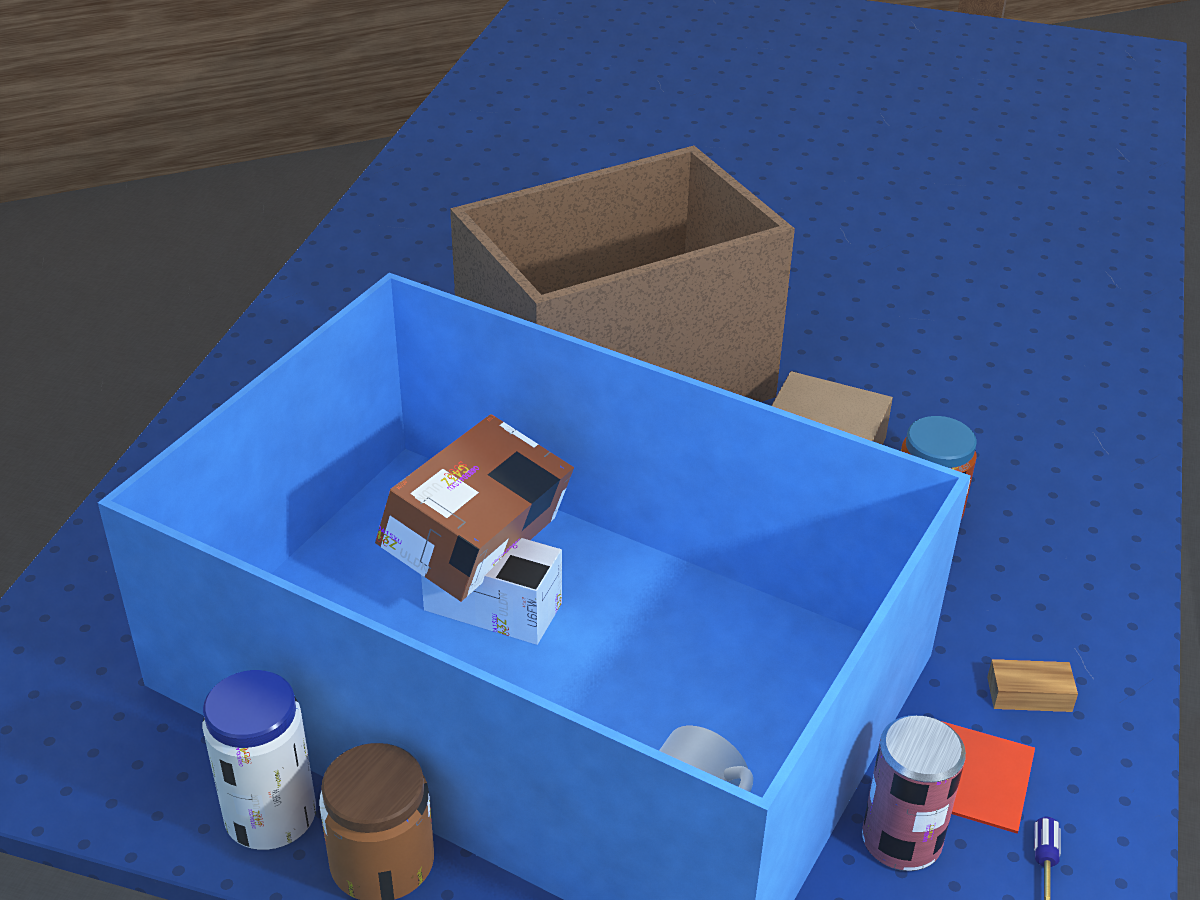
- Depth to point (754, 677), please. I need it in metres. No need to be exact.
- 1.4 metres.
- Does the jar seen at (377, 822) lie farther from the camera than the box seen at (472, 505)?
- No.
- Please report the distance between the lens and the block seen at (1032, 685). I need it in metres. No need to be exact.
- 1.4 metres.
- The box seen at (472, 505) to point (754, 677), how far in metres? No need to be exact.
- 0.3 metres.
